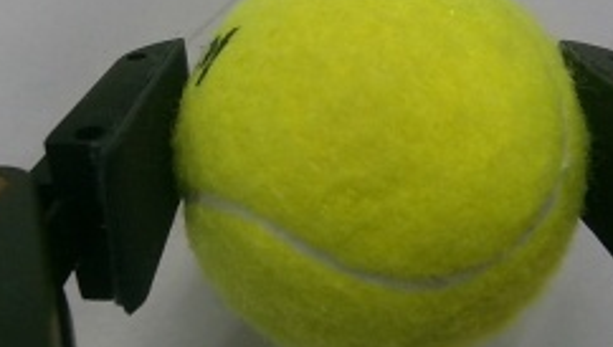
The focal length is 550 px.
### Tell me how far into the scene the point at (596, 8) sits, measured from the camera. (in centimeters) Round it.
Estimated at 16 centimeters.

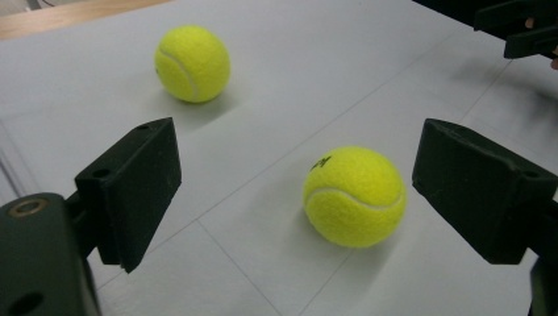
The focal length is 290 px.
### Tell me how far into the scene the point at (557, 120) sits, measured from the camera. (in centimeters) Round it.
Estimated at 35 centimeters.

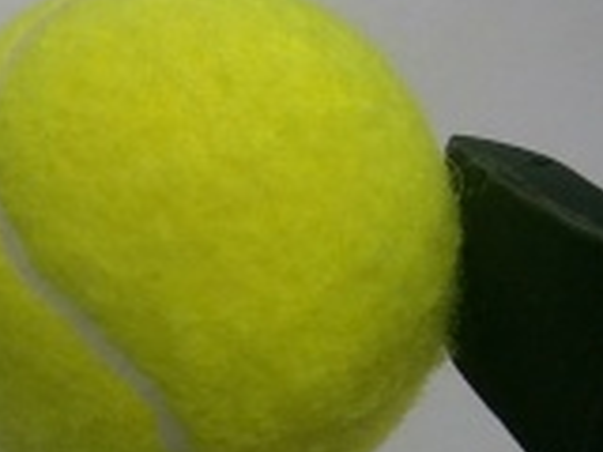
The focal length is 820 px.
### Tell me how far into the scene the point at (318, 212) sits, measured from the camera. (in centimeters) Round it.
Estimated at 9 centimeters.

